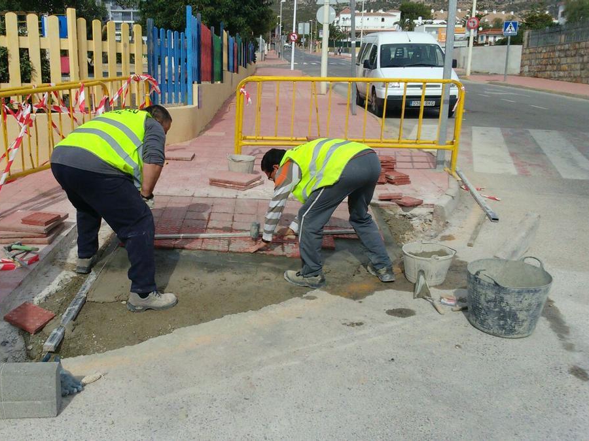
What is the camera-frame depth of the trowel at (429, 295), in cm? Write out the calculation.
Edges: (417, 274), (444, 313)
Physical span across the line of sight ≈ 36.2 cm
Span in the image = √((444 - 417)² + (313 - 274)²) = 47 px
Focal length ≈ 610 px
Depth = focal length × physical span / span in the image = 610 × 36.2 / 47 = 469.8 cm
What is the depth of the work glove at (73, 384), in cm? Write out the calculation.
Edges: (65, 370), (65, 397)
Physical span across the line of sight ≈ 14.5 cm
Span in the image = 397 - 370 = 27 px
Depth = focal length × physical span / span in the image = 610 × 14.5 / 27 = 327.6 cm
